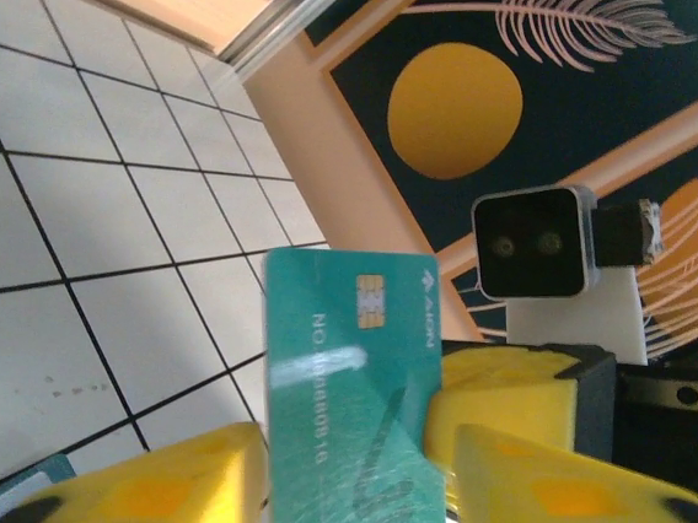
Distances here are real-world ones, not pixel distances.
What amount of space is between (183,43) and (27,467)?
0.544m

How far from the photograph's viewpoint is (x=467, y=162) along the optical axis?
2.142 ft

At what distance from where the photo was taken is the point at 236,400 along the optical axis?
387 millimetres

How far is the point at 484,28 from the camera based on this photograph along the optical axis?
632 mm

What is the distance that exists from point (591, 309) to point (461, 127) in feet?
1.692

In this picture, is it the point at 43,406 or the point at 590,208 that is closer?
the point at 590,208

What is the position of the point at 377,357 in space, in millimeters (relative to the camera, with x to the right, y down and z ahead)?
(6, 20, 102)

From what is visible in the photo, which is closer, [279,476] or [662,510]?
[662,510]

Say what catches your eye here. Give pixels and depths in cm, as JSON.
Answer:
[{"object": "teal credit card", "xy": [350, 378], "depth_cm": 9.7}]

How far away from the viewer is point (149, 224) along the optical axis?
0.407 meters

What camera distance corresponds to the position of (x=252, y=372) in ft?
1.374

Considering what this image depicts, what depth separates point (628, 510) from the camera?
0.061 metres

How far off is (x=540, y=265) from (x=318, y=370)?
4.63 inches

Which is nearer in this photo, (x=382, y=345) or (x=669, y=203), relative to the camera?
(x=382, y=345)

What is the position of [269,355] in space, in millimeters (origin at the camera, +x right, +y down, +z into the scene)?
(-14, 16, 84)

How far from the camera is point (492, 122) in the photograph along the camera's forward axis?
0.637m

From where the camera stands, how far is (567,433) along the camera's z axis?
0.373 ft

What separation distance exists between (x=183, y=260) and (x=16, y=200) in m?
0.133
